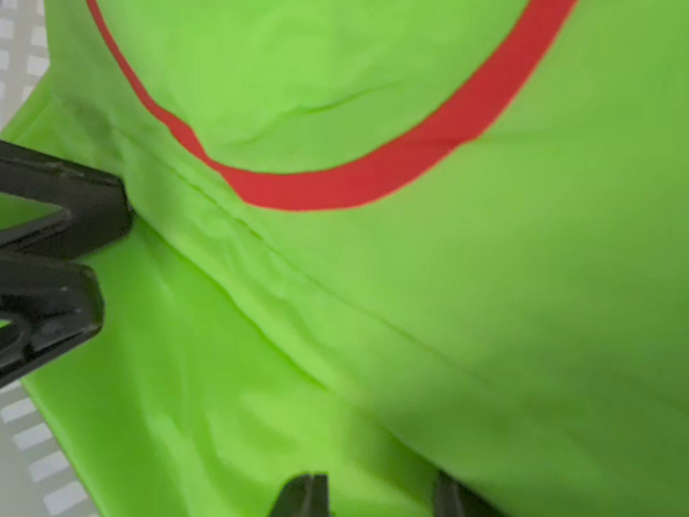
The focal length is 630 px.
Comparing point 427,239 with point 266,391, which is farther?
point 266,391

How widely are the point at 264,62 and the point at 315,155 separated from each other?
2.0 centimetres

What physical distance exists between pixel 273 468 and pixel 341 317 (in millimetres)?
33

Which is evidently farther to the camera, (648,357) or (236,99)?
(236,99)

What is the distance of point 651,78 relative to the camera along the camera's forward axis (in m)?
0.062

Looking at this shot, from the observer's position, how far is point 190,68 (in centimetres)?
13.3

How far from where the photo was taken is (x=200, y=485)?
5.43 inches

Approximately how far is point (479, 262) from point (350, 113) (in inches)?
1.18

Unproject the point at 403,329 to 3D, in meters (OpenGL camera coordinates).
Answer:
(0.009, -0.010, -0.100)

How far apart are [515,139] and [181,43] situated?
86 millimetres

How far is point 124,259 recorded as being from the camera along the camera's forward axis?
169 mm

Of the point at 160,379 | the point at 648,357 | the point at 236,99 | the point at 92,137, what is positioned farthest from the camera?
the point at 92,137

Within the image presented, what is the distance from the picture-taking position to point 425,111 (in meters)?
0.086

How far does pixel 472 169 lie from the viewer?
0.269 feet

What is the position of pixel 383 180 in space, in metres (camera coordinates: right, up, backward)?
(0.006, 0.012, -0.096)

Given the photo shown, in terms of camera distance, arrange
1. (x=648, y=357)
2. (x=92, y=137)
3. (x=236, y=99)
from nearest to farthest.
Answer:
1. (x=648, y=357)
2. (x=236, y=99)
3. (x=92, y=137)

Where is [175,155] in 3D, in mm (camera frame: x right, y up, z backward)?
(-38, 23, -145)

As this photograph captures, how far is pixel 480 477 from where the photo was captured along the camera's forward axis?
9.4cm

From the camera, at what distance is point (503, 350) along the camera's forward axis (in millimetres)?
88

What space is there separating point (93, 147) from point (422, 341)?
0.125 m

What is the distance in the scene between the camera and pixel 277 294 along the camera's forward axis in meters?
0.123
